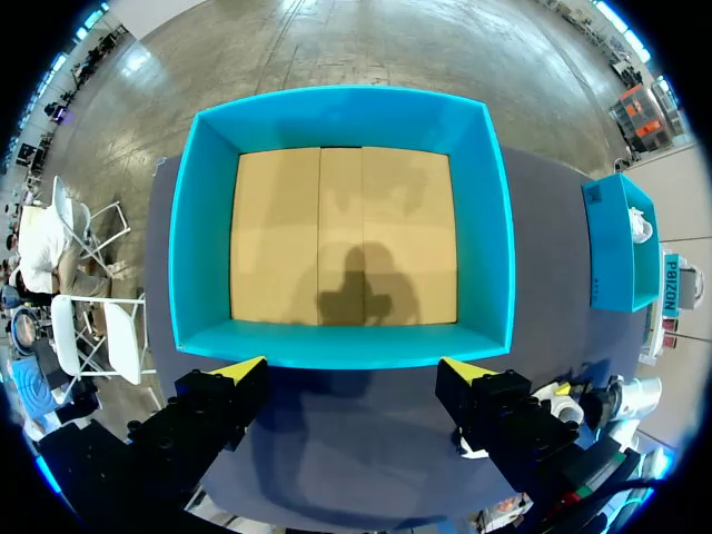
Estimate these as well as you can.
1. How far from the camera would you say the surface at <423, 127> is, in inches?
10.8 inches
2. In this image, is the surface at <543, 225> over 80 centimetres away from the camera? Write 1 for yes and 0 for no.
0
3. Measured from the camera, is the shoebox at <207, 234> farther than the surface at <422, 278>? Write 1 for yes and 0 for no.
0
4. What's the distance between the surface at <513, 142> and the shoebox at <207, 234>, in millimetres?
1704 millimetres
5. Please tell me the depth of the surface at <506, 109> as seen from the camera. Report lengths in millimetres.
1113 millimetres
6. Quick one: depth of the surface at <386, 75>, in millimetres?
1122 millimetres
